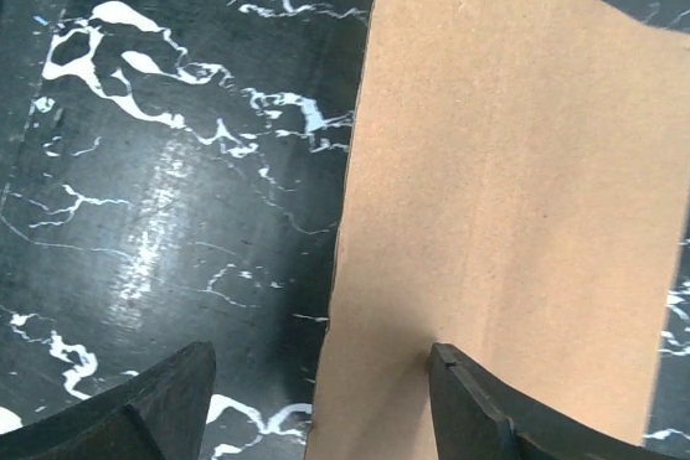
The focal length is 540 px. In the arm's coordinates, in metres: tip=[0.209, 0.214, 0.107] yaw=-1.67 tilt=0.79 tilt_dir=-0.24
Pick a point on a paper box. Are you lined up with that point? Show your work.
Paper box: pixel (533, 99)
Spot straight below the gripper: (317, 354)
Error right in the picture ~ 0.063 m
Error up in the picture ~ 0.072 m
Picture right, in the arm's axes = (cos(yaw), sin(yaw)) = (cos(-1.67), sin(-1.67)) = (-0.099, -0.995)
Picture up, in the arm's axes = (-sin(yaw), cos(yaw)) = (0.995, -0.099)
Move = error right * picture right + error up * picture up = 0.063 * (-0.099, -0.995) + 0.072 * (0.995, -0.099) = (0.065, -0.070) m
Target = tip + move = (0.209, 0.214) + (0.065, -0.070) = (0.274, 0.144) m
Length of the move = sqrt(0.065**2 + (-0.070)**2) = 0.096 m
Lined up (within 0.02 m)? 0.096 >= 0.02, so no
